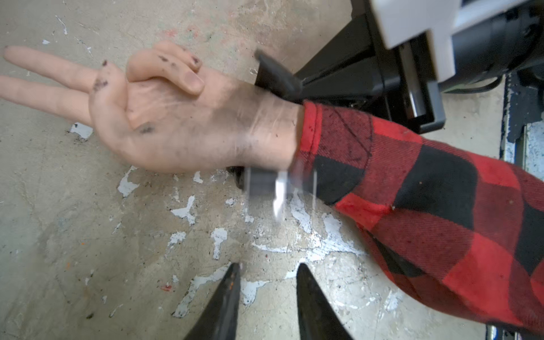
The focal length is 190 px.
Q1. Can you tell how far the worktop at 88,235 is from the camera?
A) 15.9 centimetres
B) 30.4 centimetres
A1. A

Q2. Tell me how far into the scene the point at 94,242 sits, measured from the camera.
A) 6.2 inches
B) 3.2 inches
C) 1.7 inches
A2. A

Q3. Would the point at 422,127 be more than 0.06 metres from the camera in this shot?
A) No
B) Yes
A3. B

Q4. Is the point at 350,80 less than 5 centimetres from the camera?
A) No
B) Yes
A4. A

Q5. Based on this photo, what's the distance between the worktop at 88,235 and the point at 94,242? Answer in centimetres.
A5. 0.8 centimetres

